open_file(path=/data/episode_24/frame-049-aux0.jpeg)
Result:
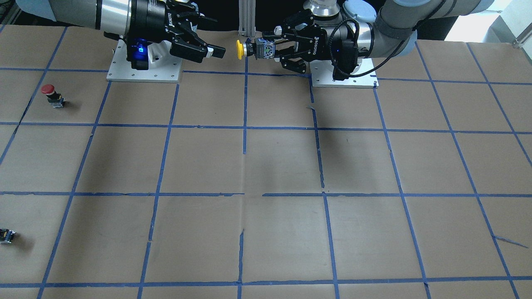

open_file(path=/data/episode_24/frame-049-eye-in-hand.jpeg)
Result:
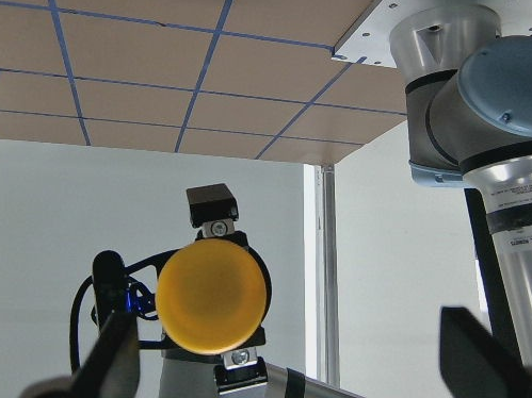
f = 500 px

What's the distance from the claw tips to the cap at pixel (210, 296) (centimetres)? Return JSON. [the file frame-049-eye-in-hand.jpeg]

{"estimate_cm": 3.5}

